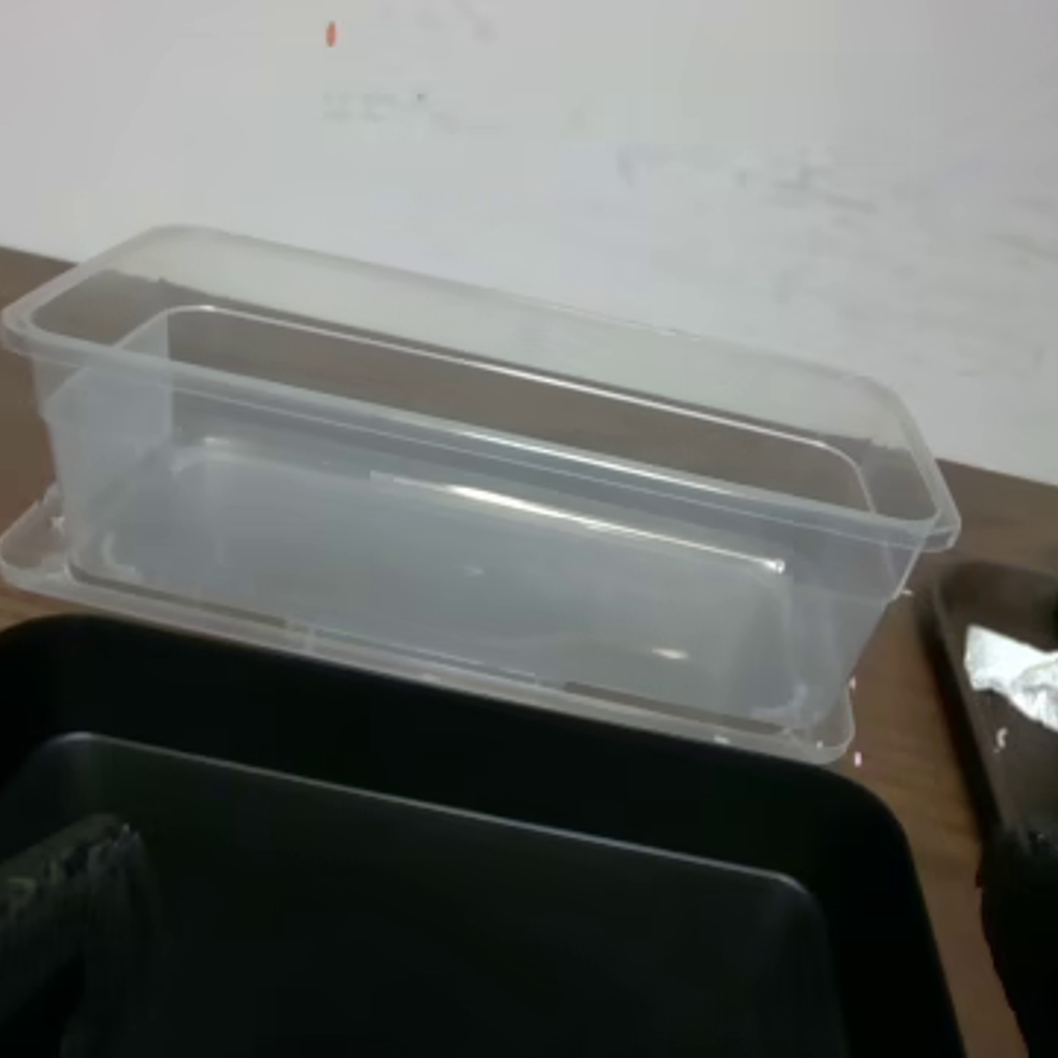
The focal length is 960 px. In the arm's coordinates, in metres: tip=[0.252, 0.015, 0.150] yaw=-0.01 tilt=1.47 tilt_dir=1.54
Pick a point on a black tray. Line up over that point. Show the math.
Black tray: pixel (471, 877)
Where the gripper would land: below the picture
Gap right in the picture ≈ 0.007 m
Gap up in the picture ≈ 0.121 m
Picture right, in the arm's axes = (cos(yaw), sin(yaw)) = (cos(-0.01), sin(-0.01)) = (1.000, -0.010)
Picture up, in the arm's axes = (-sin(yaw), cos(yaw)) = (0.010, 1.000)
Move = gap right * picture right + gap up * picture up = 0.007 * (1.000, -0.010) + 0.121 * (0.010, 1.000) = (0.008, 0.121) m
Target = tip + move = (0.252, 0.015) + (0.008, 0.121) = (0.260, 0.136) m
Distance to move = sqrt(0.008^2 + 0.121^2) = 0.121 m
Lined up before moving (within 0.02 m)? 0.121 >= 0.02, so no
